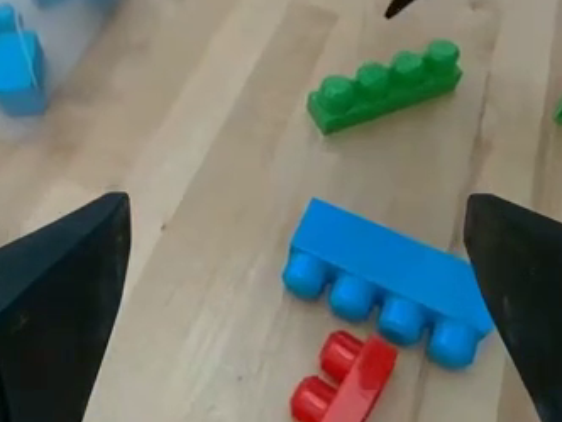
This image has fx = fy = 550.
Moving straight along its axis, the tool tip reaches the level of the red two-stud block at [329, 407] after 14 centimeters.
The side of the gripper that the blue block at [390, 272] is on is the right.
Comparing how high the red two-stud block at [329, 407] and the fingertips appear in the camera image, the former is lower.
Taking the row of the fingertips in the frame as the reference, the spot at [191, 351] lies below it.
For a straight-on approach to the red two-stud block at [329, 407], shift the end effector 4 centimeters to the right and 19 centimeters down.
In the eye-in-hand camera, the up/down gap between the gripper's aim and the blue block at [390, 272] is 14 centimeters down.
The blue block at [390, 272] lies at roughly 34 centimeters from the camera.
